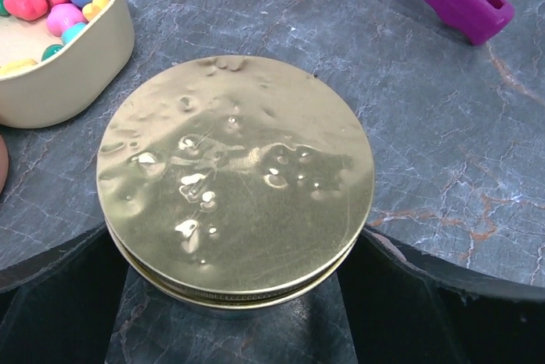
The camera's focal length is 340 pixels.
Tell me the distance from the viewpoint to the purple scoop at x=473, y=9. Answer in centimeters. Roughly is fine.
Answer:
It's roughly 20cm from the lens.
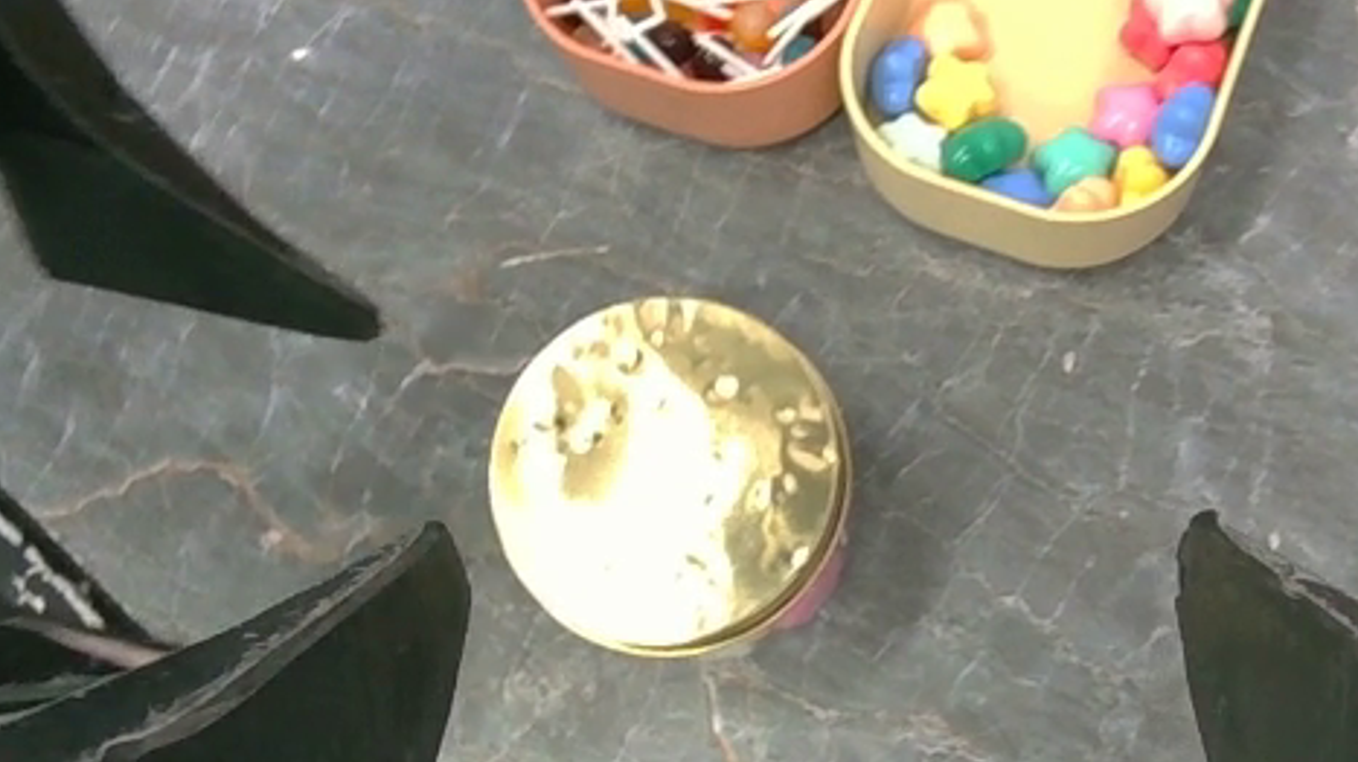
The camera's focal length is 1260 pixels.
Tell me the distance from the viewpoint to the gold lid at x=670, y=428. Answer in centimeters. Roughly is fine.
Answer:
It's roughly 29cm from the lens.
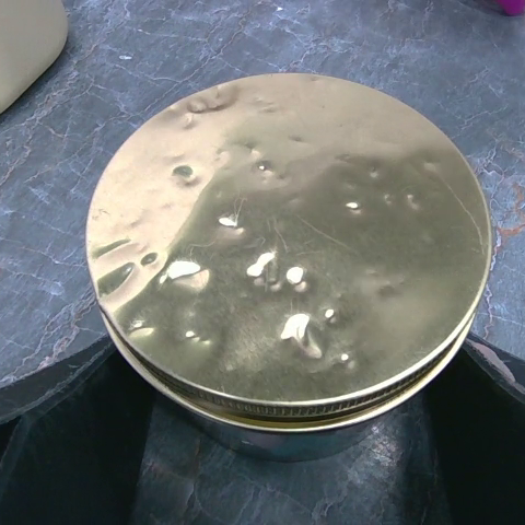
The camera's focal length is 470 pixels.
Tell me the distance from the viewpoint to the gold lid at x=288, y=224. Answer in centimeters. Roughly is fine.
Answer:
It's roughly 9cm from the lens.
